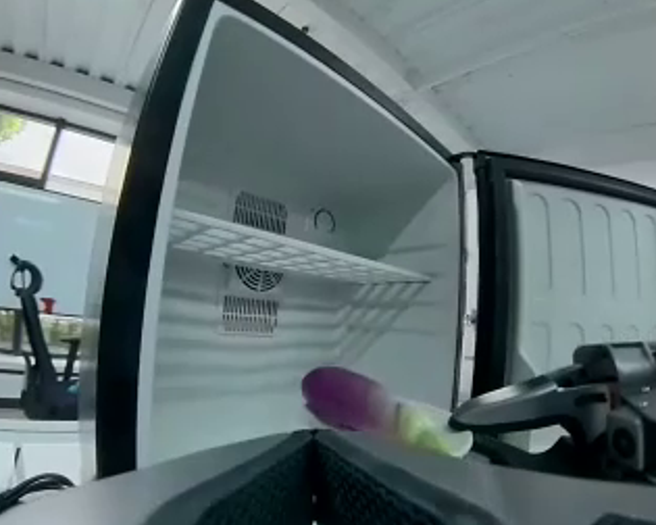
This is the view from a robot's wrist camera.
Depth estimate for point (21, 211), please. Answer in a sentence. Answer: The distance between the lens and point (21, 211) is 173.1 cm.
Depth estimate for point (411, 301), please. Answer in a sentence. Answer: The distance between the lens and point (411, 301) is 45.1 cm.
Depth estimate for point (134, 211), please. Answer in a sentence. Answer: The distance between the lens and point (134, 211) is 14.9 cm.
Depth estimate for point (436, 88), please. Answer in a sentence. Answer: The distance between the lens and point (436, 88) is 240.8 cm.
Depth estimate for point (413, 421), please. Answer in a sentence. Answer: The distance between the lens and point (413, 421) is 19.6 cm.
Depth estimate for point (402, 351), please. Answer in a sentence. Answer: The distance between the lens and point (402, 351) is 44.5 cm.
